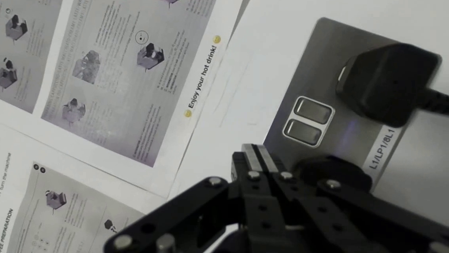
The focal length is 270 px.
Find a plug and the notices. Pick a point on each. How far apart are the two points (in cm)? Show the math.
Plug: pixel (388, 84), depth ~ 17.0 cm
Notices: pixel (133, 84), depth ~ 22.9 cm
Offset across the image ~ 17.3 cm
Depth offset = 22.9 - 17.0 = 5.9 cm
Total distance = sqrt(offset across the image**2 + depth offset**2) = sqrt(17.3**2 + 5.9**2) = 18.3 cm
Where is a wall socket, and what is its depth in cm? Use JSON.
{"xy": [350, 129], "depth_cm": 20.2}
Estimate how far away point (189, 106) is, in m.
0.22
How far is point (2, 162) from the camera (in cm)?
26.4
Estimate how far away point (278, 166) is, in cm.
13.9
